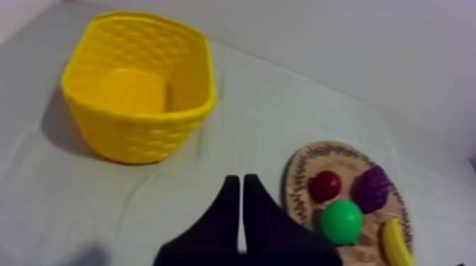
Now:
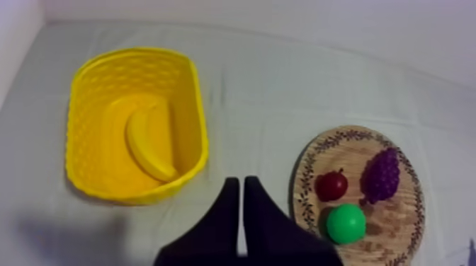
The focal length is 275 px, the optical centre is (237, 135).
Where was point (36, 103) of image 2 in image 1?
[35, 54]
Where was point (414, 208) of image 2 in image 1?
[402, 227]
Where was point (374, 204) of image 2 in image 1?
[365, 214]
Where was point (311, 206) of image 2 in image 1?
[303, 203]
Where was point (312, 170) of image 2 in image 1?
[304, 170]
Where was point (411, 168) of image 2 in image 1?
[396, 190]
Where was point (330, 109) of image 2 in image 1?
[319, 127]
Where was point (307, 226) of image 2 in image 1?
[301, 222]
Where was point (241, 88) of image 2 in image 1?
[238, 92]
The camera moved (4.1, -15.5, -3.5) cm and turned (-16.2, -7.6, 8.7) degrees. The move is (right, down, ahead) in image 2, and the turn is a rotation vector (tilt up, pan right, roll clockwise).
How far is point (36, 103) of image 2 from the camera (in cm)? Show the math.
Same point in image 1: (35, 54)
Lens distortion: too large to triangulate
Estimated depth ≈ 45.3 cm
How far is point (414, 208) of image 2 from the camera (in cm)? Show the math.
Same point in image 1: (402, 227)
Lens distortion: too large to triangulate
Estimated depth ≈ 48.3 cm
